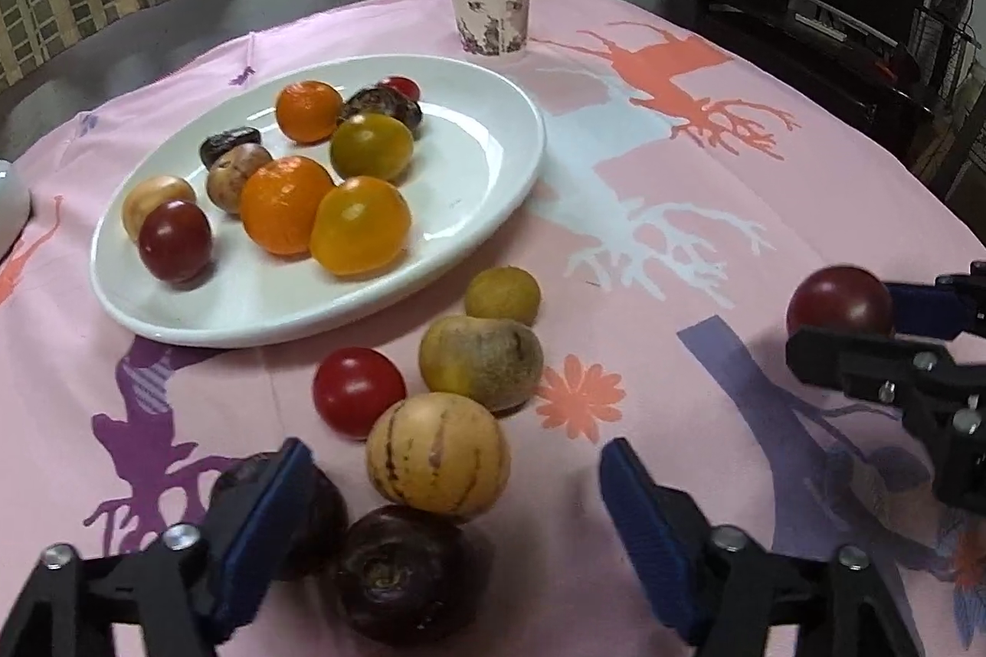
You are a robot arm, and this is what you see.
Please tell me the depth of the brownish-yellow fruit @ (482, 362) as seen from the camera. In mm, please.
138
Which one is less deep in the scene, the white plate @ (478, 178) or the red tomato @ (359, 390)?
red tomato
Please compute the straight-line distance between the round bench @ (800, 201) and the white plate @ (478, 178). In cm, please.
18.3
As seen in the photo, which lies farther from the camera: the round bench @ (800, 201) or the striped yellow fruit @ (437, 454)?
round bench
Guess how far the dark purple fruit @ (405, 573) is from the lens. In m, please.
0.112
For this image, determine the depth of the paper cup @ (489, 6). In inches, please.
11.6
